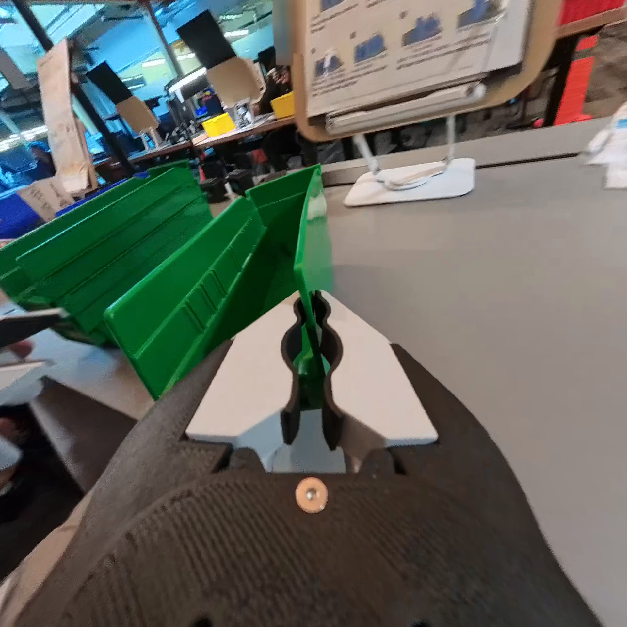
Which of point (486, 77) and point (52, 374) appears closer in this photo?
point (486, 77)

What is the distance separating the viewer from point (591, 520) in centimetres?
14.6

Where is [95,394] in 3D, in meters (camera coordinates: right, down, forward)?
(-0.267, 0.100, 0.323)

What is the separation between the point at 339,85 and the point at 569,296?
414 millimetres

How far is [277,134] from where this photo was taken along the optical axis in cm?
192.5

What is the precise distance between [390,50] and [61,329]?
58.4 centimetres

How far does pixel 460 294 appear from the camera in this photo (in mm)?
286

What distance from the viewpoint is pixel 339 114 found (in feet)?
1.359

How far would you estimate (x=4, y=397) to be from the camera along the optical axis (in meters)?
0.122

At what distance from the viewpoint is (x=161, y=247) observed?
16.11 inches

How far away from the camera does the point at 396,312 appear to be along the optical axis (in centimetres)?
29.3

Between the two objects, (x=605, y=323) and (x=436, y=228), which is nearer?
(x=605, y=323)

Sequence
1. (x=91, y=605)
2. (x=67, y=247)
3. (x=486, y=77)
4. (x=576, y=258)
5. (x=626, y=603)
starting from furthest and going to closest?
(x=486, y=77) → (x=67, y=247) → (x=576, y=258) → (x=626, y=603) → (x=91, y=605)

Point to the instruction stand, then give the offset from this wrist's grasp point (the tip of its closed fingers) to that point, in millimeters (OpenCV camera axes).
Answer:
[407,183], offset (178, -232, 346)

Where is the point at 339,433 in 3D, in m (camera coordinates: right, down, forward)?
(0.007, 0.033, 0.073)

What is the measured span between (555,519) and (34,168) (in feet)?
21.525

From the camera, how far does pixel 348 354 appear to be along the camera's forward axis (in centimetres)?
9.0

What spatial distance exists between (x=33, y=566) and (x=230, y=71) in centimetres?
230.7
